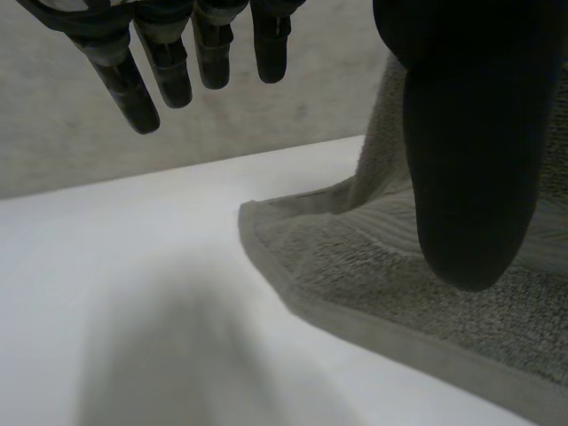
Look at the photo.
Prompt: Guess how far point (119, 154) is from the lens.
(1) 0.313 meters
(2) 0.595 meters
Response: (2) 0.595 meters

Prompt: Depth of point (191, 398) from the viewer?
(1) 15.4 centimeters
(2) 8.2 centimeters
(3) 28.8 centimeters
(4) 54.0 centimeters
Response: (3) 28.8 centimeters

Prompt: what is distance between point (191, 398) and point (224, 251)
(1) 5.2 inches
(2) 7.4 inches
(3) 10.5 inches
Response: (2) 7.4 inches

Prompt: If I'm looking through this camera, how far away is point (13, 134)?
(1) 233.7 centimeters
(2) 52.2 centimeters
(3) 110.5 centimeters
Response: (2) 52.2 centimeters

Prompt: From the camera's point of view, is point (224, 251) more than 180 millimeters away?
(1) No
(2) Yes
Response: (2) Yes

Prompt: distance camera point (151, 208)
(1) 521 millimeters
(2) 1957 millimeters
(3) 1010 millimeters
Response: (1) 521 millimeters

